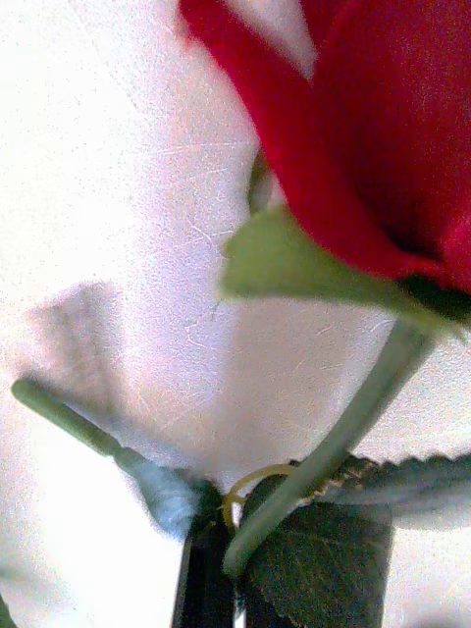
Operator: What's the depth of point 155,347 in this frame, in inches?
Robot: Point 155,347 sits about 3.7in away.
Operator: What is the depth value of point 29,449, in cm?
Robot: I'd say 10.9cm.
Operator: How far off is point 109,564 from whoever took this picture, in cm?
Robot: Depth: 12.6cm.
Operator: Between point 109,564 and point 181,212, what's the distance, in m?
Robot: Straight line: 0.117m.
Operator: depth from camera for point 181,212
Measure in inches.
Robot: Somewhere near 3.2in.
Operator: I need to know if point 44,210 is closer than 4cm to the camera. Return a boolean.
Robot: False
